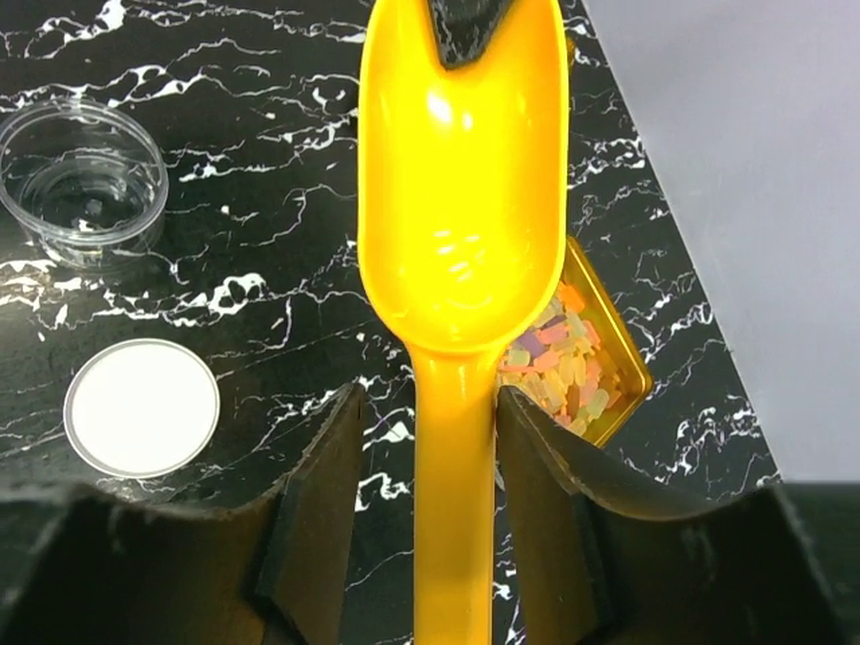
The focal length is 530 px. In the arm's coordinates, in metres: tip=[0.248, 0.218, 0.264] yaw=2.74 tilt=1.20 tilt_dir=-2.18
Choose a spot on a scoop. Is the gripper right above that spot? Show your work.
Scoop: at (464, 144)
Spot straight below the gripper: (429, 396)
Error right in the picture ≈ 0.002 m
Error up in the picture ≈ 0.072 m
Picture right, in the arm's axes = (cos(yaw), sin(yaw)) = (cos(2.74), sin(2.74)) = (-0.920, 0.391)
Picture up, in the arm's axes = (-sin(yaw), cos(yaw)) = (-0.391, -0.920)
Move = error right * picture right + error up * picture up = 0.002 * (-0.920, 0.391) + 0.072 * (-0.391, -0.920) = (-0.030, -0.065) m
Goal = tip + move = (0.248, 0.218) + (-0.030, -0.065) = (0.218, 0.153) m
Length of the move = sqrt((-0.030)^2 + (-0.065)^2) = 0.072 m
Lined up (within 0.02 m)? 0.072 >= 0.02, so no
